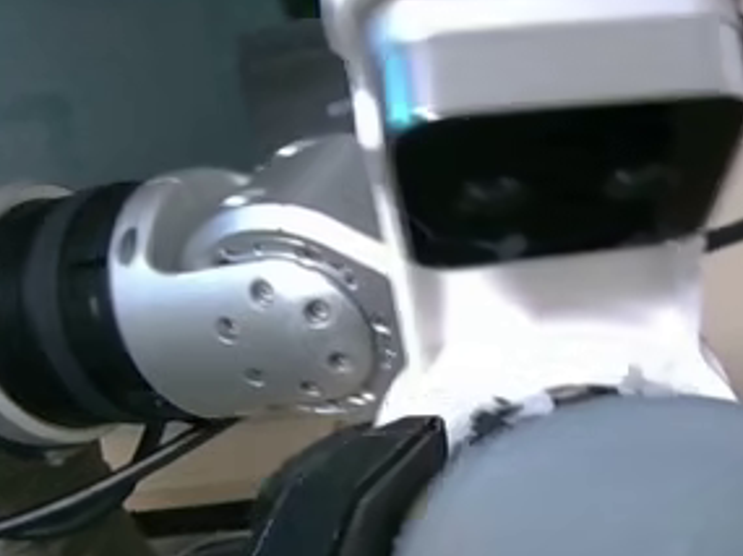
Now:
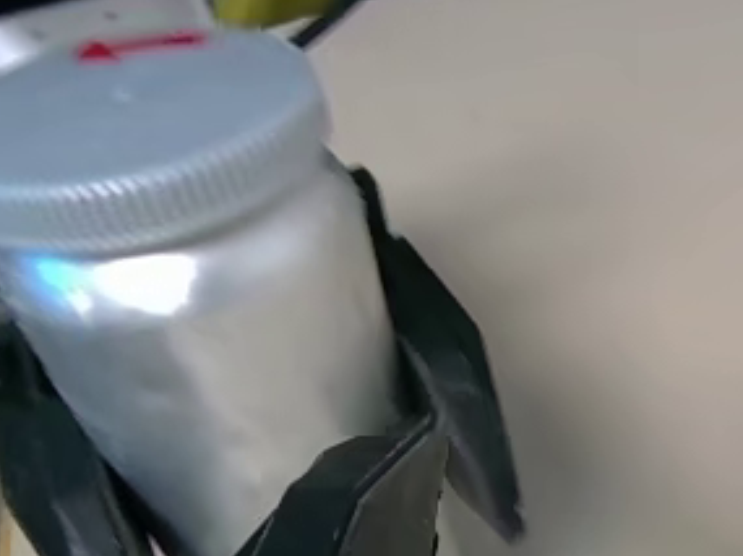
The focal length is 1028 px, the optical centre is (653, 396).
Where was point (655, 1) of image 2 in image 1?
out of view
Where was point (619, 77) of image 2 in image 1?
out of view
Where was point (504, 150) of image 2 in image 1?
out of view
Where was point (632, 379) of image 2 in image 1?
out of view
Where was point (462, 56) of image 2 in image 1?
out of view
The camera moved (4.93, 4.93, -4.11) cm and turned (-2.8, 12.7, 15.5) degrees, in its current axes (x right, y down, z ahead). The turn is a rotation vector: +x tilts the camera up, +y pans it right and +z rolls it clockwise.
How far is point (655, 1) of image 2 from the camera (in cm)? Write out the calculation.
Match in image 1: out of view, so can't triangulate
Depth by eye ≈ 67.9 cm
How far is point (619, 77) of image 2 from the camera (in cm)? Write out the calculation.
Match in image 1: out of view, so can't triangulate
Depth by eye ≈ 60.2 cm
